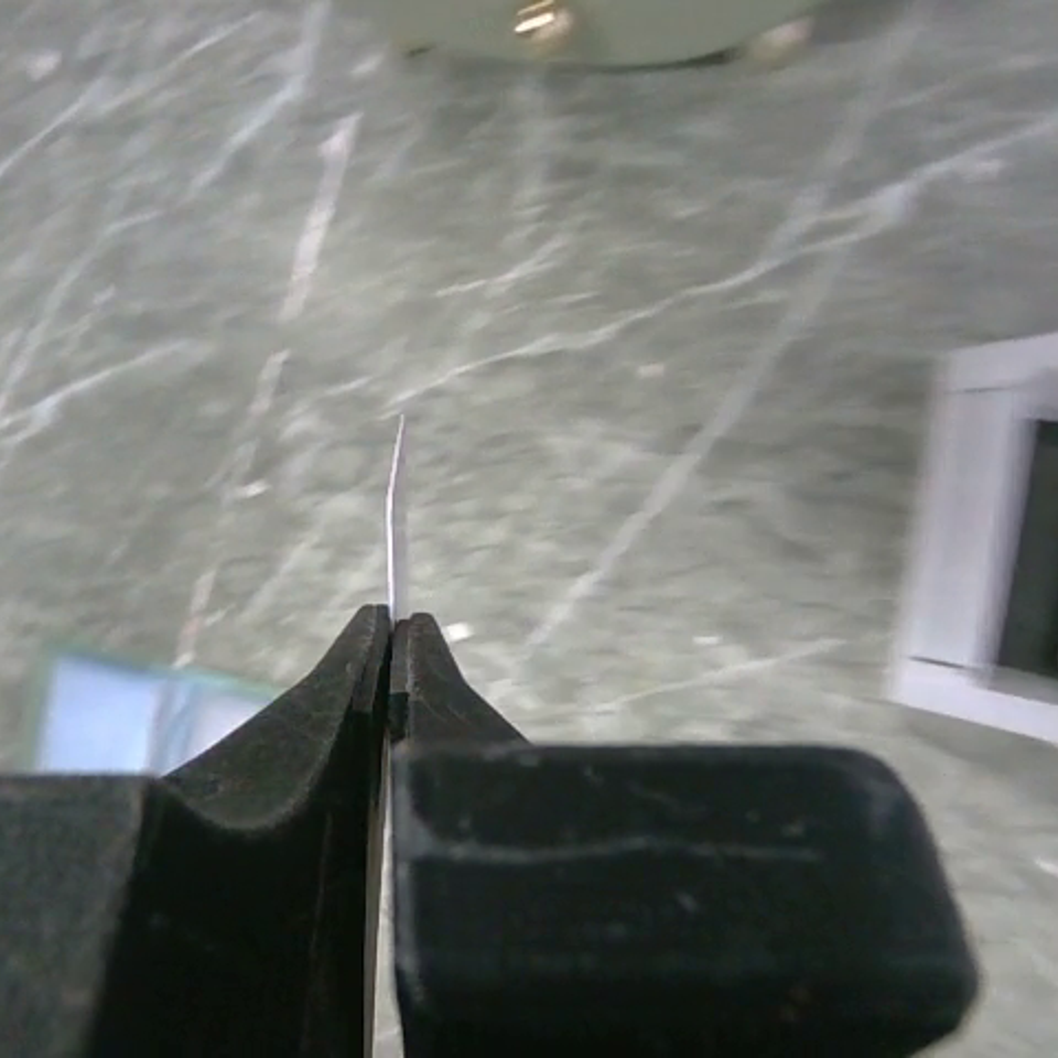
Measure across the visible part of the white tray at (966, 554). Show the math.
Actual size ≈ 12.0 cm
Edges: (1002, 342), (1002, 728)
Apparent size = 728 - 342 = 386 px
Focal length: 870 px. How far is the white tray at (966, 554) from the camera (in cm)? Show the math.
Depth = focal length · actual size / apparent size = 870 · 12.0 / 386 = 27.0 cm
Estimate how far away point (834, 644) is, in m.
0.318
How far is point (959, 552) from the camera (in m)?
0.280
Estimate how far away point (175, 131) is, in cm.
41.9
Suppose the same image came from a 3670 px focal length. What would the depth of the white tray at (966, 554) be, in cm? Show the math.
Depth = focal length · actual size / apparent size = 3670 · 12.0 / 386 = 114.1 cm
